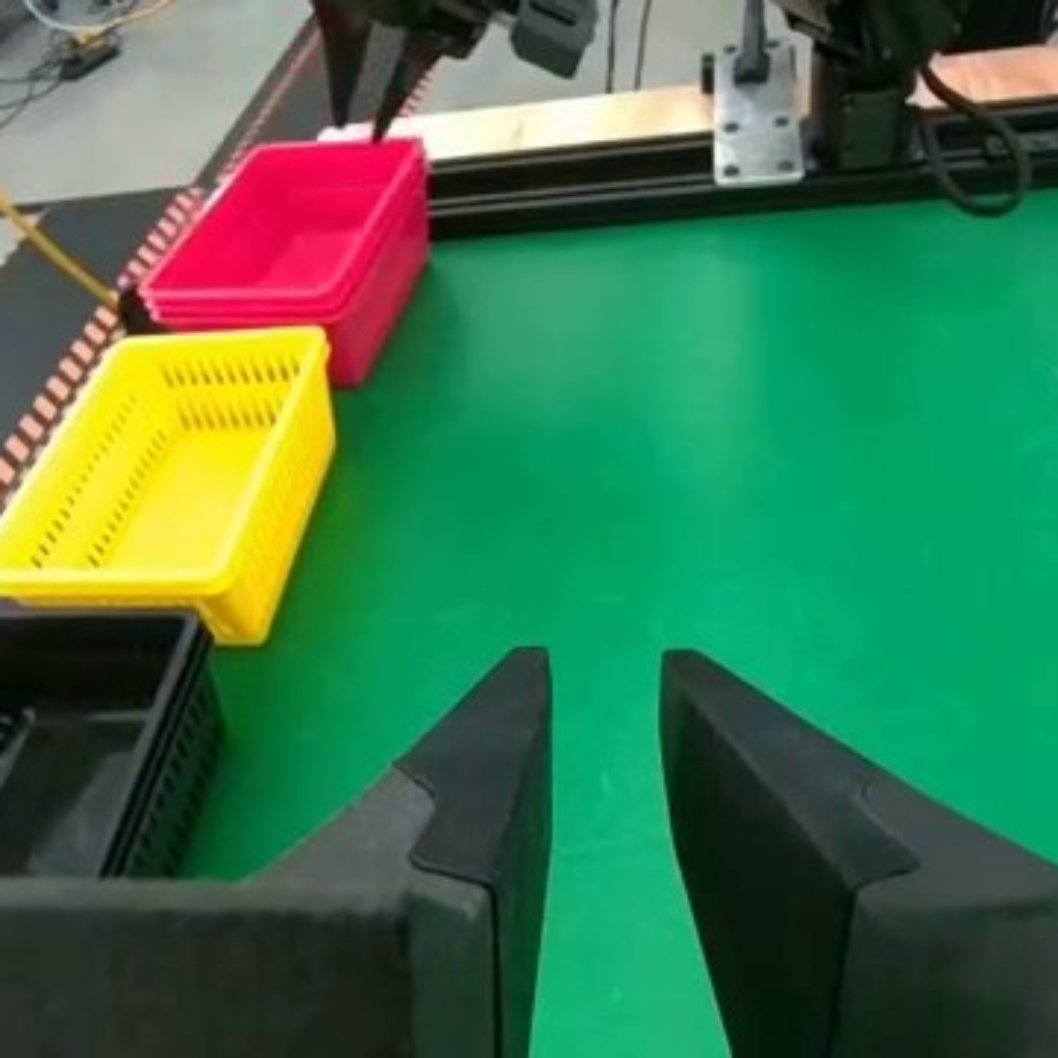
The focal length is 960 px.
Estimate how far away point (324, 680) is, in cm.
39.1
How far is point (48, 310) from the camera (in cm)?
226.8
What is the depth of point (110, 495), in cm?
44.8
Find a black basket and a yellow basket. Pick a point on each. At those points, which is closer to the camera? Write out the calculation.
Black basket: pixel (30, 768), depth ≈ 38.0 cm
Yellow basket: pixel (157, 518), depth ≈ 45.8 cm
Compare the depths: 38.0 < 45.8
Closer to the camera: black basket
